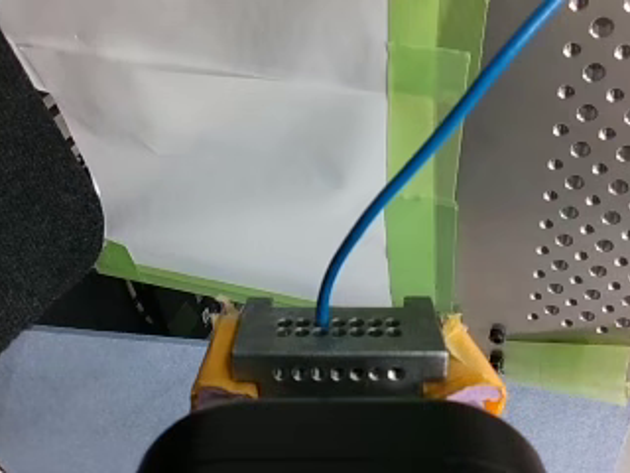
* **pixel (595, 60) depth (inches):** 9.8
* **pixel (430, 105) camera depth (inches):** 11.6
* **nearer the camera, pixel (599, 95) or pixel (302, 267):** pixel (599, 95)
